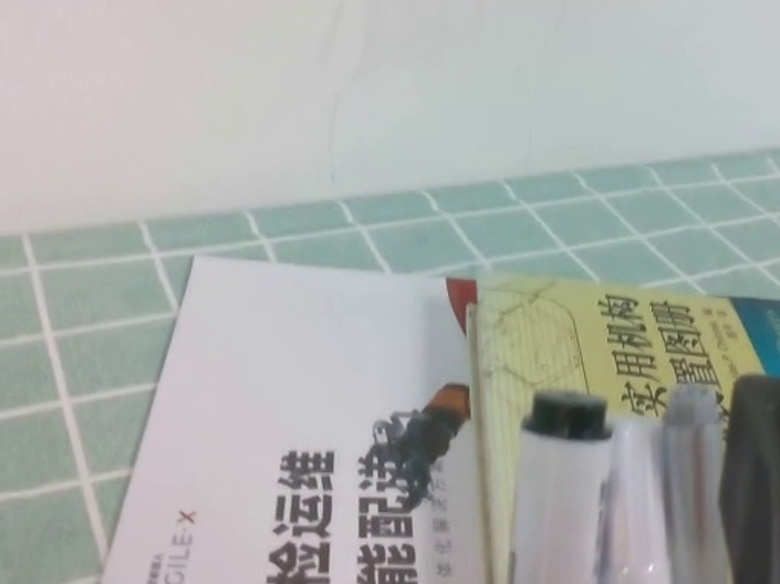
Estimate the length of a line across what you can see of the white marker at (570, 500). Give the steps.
Physical size ≈ 1.5 cm
Opposite edges: (515, 496), (605, 504)
Size in pixels = √((605 − 515)² + (504 − 496)²) = 90 px
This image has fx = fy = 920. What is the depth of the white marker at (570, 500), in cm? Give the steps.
Distance = focal length × physical size / size in pixels = 920 × 1.5 / 90 = 15.3 cm
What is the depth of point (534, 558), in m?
0.148
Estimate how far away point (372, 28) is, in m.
0.409
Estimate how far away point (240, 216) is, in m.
0.425
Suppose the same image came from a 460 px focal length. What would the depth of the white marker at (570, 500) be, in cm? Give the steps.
Distance = focal length × physical size / size in pixels = 460 × 1.5 / 90 = 7.7 cm
